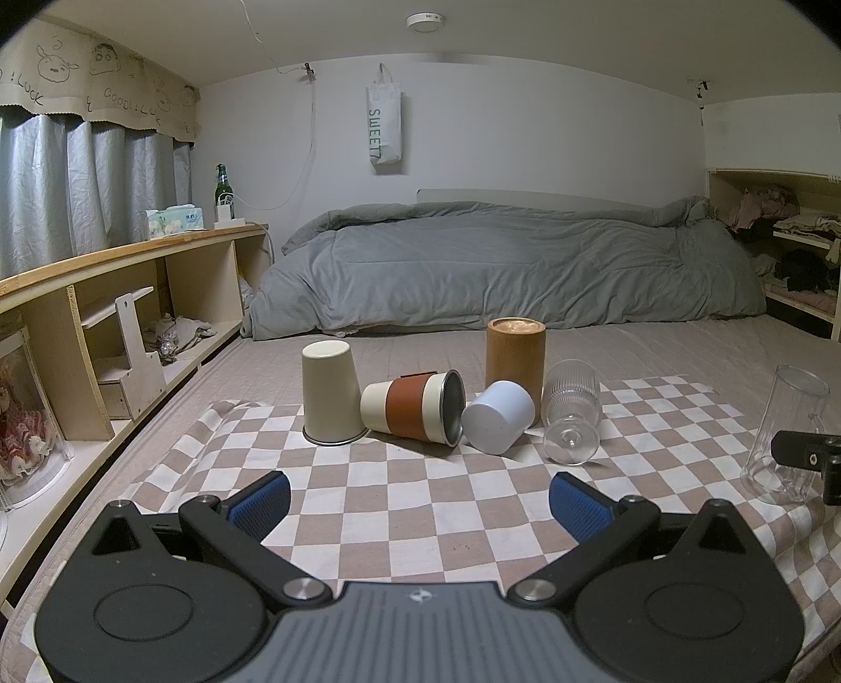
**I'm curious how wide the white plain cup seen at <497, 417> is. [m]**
around 0.08 m

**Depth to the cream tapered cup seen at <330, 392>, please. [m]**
around 0.43 m

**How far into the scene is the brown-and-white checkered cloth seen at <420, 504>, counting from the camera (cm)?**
around 34 cm

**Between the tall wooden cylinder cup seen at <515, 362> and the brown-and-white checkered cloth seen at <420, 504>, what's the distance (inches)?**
around 7 in

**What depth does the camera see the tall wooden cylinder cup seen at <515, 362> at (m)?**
around 0.42 m

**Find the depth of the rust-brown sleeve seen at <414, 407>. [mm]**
around 405 mm

